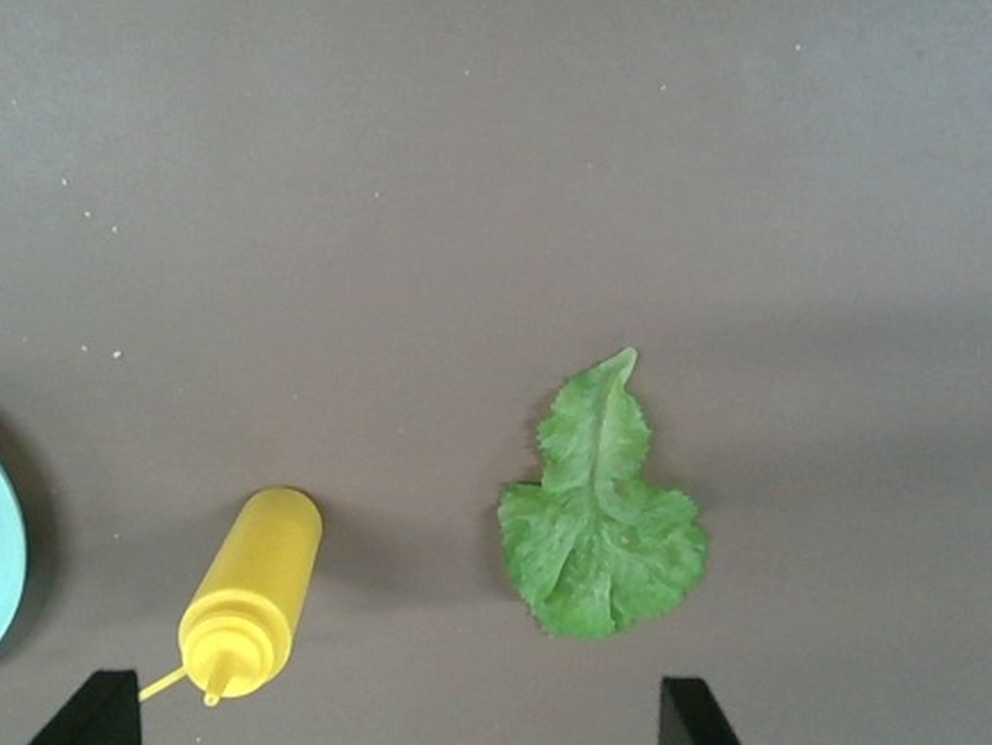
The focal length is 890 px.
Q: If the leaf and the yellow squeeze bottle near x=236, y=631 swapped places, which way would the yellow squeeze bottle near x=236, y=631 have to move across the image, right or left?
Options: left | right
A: right
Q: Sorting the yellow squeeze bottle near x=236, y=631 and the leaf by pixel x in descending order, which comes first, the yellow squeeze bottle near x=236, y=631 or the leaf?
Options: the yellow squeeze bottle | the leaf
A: the leaf
